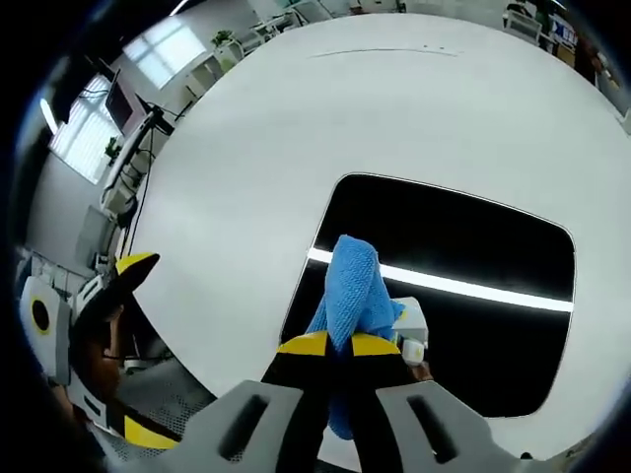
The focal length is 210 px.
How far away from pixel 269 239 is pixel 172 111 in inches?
171.21

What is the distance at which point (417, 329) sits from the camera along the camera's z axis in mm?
107

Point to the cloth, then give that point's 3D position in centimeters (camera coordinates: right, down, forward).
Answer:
(353,291), at (1.3, 2.6, 10.1)

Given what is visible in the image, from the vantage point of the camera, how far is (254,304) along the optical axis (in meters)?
0.16

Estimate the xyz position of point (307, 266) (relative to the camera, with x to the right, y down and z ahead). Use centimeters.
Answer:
(-1.5, 2.0, 15.5)

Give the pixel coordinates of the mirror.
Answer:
(463, 286)

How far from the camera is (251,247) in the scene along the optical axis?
18.5cm

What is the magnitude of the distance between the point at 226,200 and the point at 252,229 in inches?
2.62

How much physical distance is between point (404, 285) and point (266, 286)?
0.357ft

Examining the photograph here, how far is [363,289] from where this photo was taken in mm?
102

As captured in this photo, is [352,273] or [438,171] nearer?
[352,273]

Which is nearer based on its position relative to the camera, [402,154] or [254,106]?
[402,154]

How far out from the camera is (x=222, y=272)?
0.19 m

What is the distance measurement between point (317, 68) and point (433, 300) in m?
0.42

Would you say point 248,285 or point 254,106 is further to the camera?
point 254,106

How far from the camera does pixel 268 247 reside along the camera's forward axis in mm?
178

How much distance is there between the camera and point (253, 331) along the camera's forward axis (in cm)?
15.5

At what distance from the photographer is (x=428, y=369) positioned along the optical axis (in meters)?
0.10

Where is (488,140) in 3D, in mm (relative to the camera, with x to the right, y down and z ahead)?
(165, -102, 146)
